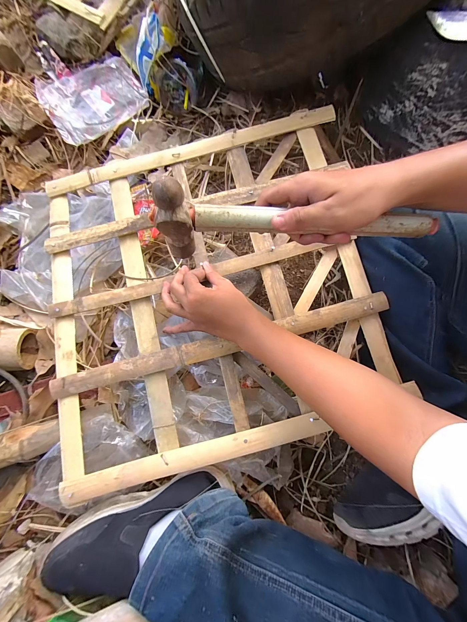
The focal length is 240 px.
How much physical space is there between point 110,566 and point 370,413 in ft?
1.21

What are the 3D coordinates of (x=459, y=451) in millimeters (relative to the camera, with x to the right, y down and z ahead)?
(181, 113, 196)

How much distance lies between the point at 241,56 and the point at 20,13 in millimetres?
578

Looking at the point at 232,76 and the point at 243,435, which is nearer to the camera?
the point at 243,435

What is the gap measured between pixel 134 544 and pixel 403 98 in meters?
0.80

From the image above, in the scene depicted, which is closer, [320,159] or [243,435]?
[243,435]

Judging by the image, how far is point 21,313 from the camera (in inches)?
18.83

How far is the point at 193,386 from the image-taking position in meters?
0.42

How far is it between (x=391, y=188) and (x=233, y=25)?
0.41 meters

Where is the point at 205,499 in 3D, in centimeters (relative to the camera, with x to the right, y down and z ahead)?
(-3.8, 25.6, 33.2)

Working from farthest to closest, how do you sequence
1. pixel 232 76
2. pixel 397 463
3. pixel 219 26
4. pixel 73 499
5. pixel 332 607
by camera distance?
pixel 232 76 → pixel 219 26 → pixel 73 499 → pixel 332 607 → pixel 397 463

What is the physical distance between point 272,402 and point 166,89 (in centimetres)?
68.8

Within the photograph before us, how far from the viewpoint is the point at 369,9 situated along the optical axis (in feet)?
1.10

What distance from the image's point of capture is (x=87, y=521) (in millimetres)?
351

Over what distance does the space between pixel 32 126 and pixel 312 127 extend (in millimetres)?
582

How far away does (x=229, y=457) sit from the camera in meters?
0.34

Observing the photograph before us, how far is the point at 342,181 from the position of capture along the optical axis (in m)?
0.22

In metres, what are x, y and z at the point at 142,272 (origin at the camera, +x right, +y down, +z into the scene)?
(-0.150, -0.063, 0.403)

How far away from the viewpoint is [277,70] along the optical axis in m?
0.43

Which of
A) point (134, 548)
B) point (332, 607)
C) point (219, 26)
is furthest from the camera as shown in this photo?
point (219, 26)

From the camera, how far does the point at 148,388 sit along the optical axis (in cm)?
36.8

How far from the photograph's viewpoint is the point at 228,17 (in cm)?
38.2

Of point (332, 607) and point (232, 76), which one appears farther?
point (232, 76)
